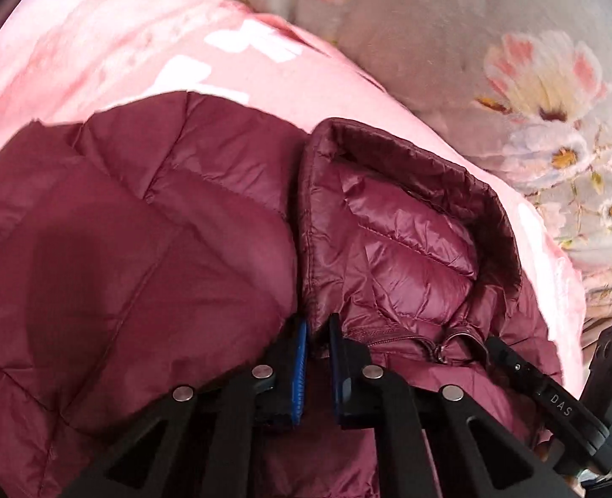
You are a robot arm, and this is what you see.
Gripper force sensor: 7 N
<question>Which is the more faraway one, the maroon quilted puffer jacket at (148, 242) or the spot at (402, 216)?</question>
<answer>The spot at (402, 216).</answer>
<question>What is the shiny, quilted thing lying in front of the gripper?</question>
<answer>It is a maroon puffer jacket.</answer>
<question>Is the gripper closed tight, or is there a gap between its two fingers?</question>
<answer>There's a gap between them</answer>
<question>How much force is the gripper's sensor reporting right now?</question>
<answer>7 N</answer>
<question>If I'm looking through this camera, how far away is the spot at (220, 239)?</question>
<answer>Around 106 mm.</answer>
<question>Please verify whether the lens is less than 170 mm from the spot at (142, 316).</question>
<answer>Yes.</answer>
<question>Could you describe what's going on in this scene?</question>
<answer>A dark gripper is reaching over a maroon quilted jacket, with its fingers near the collar. The jacket is lying on pink fabric with white patterns, and a grey fabric printed with pale flowers is visible at the upper right.</answer>
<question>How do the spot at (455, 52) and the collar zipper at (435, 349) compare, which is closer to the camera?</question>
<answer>The collar zipper at (435, 349).</answer>
